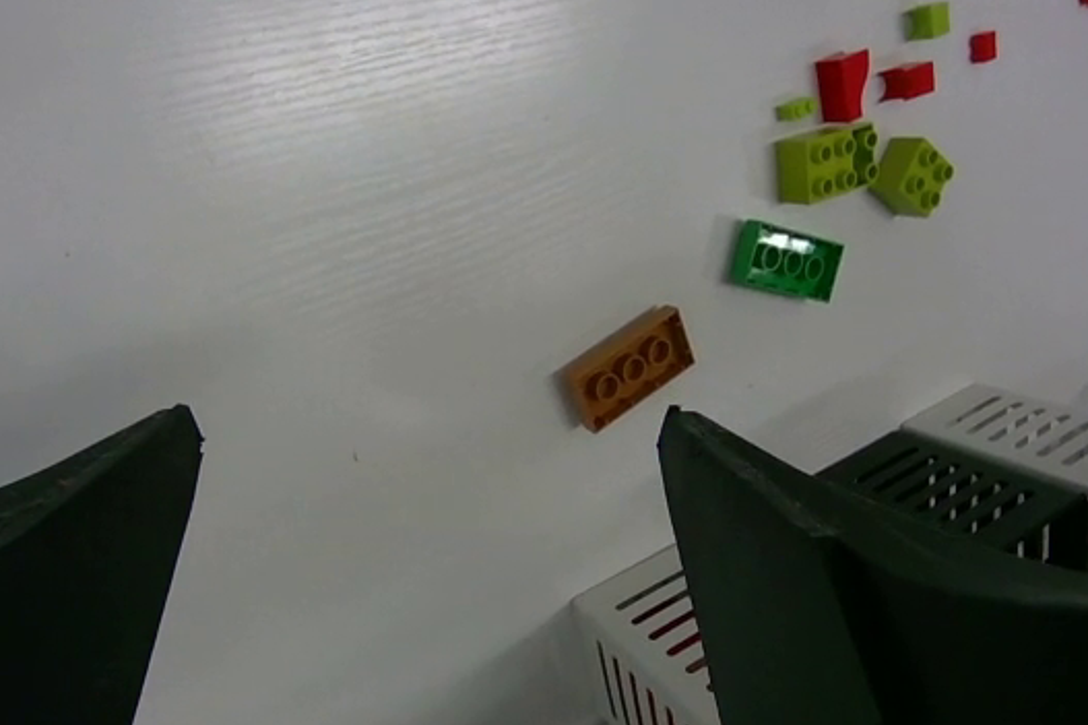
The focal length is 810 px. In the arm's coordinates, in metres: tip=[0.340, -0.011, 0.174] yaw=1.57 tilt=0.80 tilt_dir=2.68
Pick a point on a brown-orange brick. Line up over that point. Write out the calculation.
Brown-orange brick: pixel (632, 366)
Spot straight below the gripper: (254, 308)
Offset right in the picture ≈ 0.173 m
Offset up in the picture ≈ -0.040 m
Picture right, in the arm's axes = (cos(yaw), sin(yaw)) = (cos(1.57), sin(1.57)) = (0.001, 1.000)
Picture up, in the arm's axes = (-sin(yaw), cos(yaw)) = (-1.000, 0.001)
Move = offset right × picture right + offset up × picture up = 0.173 × (0.001, 1.000) + (-0.040) × (-1.000, 0.001) = (0.040, 0.173) m
New position = tip + move = (0.340, -0.011) + (0.040, 0.173) = (0.380, 0.162) m
Length of the move = √(0.040² + 0.173²) = 0.178 m
Lined up already (within 0.02 m)? 0.178 ≥ 0.02, so no
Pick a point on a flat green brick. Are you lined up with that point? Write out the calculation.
Flat green brick: pixel (787, 257)
Spot straight below the gripper: (254, 308)
Offset right in the picture ≈ 0.263 m
Offset up in the picture ≈ 0.008 m
Picture right, in the arm's axes = (cos(yaw), sin(yaw)) = (cos(1.57), sin(1.57)) = (0.001, 1.000)
Picture up, in the arm's axes = (-sin(yaw), cos(yaw)) = (-1.000, 0.001)
Move = offset right × picture right + offset up × picture up = 0.263 × (0.001, 1.000) + 0.008 × (-1.000, 0.001) = (-0.008, 0.263) m
New position = tip + move = (0.340, -0.011) + (-0.008, 0.263) = (0.332, 0.252) m
Length of the move = √((-0.008)² + 0.263²) = 0.263 m
Lined up (within 0.02 m)? 0.263 ≥ 0.02, so no
